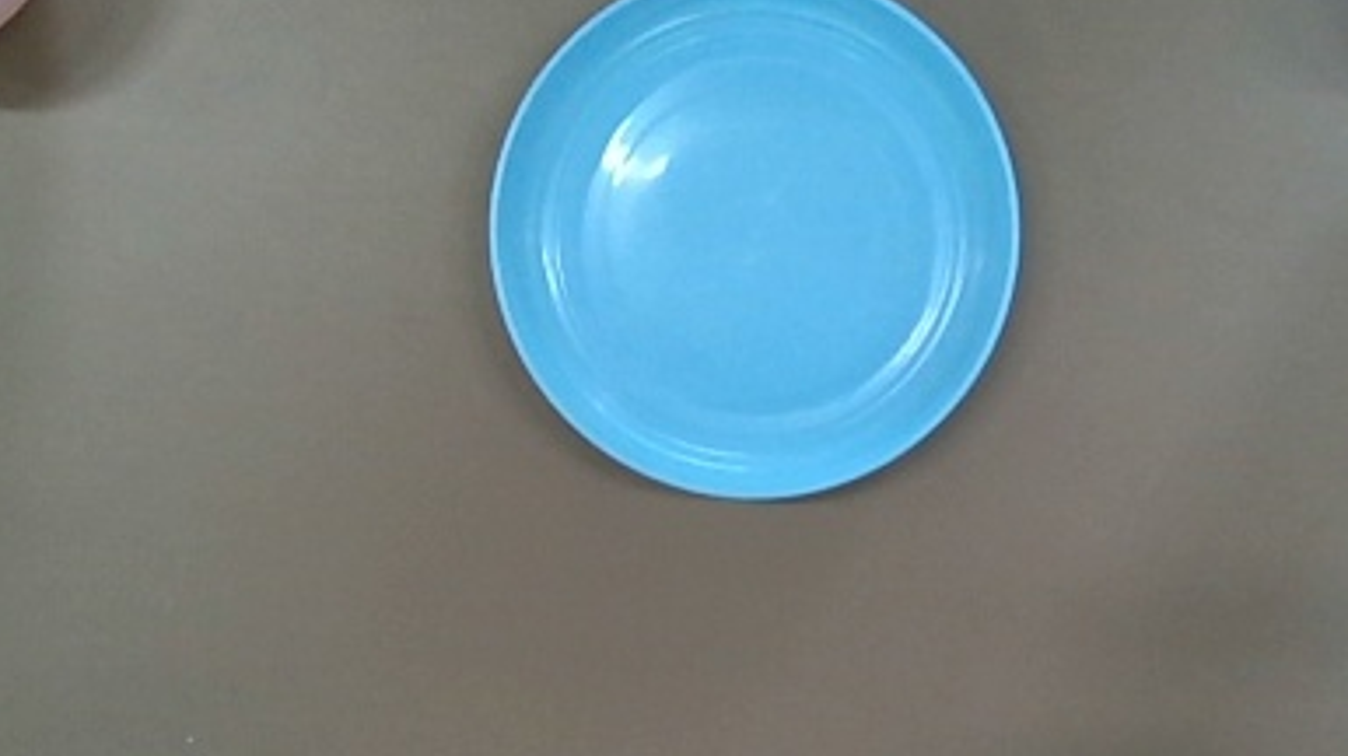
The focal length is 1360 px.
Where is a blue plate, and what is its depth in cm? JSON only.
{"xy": [754, 183], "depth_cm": 52.6}
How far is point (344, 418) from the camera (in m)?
0.55
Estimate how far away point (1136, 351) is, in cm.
53.7
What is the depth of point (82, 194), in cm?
53.7
